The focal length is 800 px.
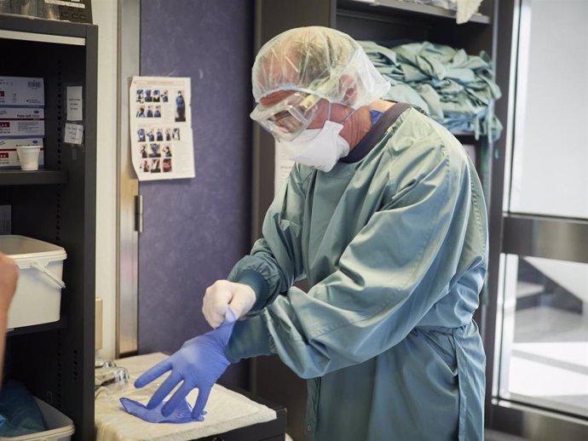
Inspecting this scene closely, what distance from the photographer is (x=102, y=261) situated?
8.43 ft

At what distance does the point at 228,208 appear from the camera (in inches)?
113

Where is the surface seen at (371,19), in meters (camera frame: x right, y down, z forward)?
(0.29, -0.76, 3.04)

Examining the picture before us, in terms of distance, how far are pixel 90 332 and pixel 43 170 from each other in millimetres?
423

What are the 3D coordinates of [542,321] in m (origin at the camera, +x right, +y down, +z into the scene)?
(1.03, 0.42, 3.32)

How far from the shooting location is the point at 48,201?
2125 millimetres

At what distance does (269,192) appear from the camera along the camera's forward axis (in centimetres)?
284

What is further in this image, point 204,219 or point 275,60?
point 204,219

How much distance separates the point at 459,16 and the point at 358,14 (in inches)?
14.8

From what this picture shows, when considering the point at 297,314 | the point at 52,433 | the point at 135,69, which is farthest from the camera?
the point at 135,69

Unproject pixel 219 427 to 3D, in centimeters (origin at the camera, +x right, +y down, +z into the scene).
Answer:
(-20, 56, 215)

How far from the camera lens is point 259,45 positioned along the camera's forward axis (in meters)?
2.80

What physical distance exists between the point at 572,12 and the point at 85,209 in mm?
2121

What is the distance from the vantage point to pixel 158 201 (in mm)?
2672

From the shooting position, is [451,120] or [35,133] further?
[451,120]

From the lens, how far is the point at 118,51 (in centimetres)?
251

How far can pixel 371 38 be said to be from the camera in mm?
3070

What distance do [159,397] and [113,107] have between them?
121 centimetres

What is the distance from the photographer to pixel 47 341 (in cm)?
220

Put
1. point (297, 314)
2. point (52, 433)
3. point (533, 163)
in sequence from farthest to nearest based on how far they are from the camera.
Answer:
point (533, 163), point (52, 433), point (297, 314)

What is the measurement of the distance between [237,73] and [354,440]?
4.91 feet

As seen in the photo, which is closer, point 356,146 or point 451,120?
point 356,146

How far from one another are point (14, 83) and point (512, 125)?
1966 mm
